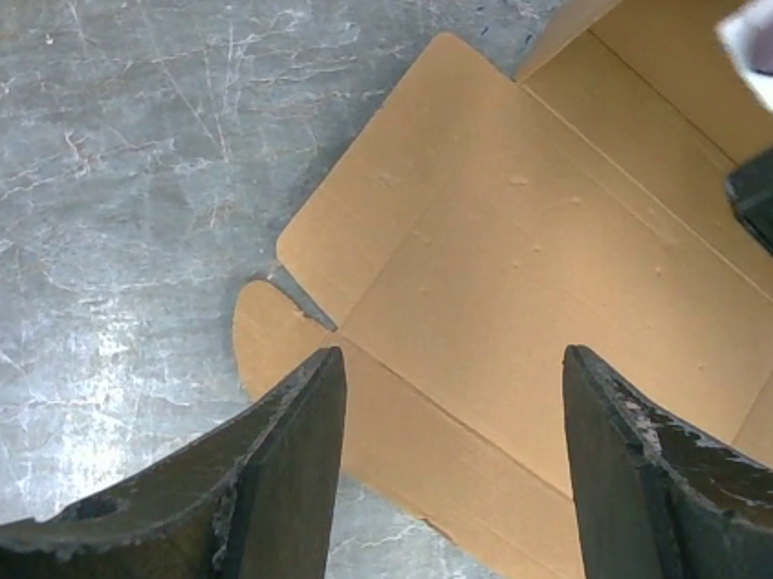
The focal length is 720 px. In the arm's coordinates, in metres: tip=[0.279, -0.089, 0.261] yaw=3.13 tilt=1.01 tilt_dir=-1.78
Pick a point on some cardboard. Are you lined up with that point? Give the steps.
Cardboard: at (504, 224)
Where the gripper would land if lowered straight down: (312, 350)
Offset right in the picture ≈ 0.110 m
Offset up in the picture ≈ 0.072 m
Picture right, in the arm's axes = (cos(yaw), sin(yaw)) = (cos(3.13), sin(3.13)) = (-1.000, 0.012)
Picture up, in the arm's axes = (-sin(yaw), cos(yaw)) = (-0.012, -1.000)
Move = offset right × picture right + offset up × picture up = 0.110 × (-1.000, 0.012) + 0.072 × (-0.012, -1.000) = (-0.111, -0.071) m
Target = tip + move = (0.279, -0.089) + (-0.111, -0.071) = (0.168, -0.160) m
Distance to move = √((-0.111)² + (-0.071)²) = 0.132 m
Lined up (within 0.02 m)? 0.132 ≥ 0.02, so no
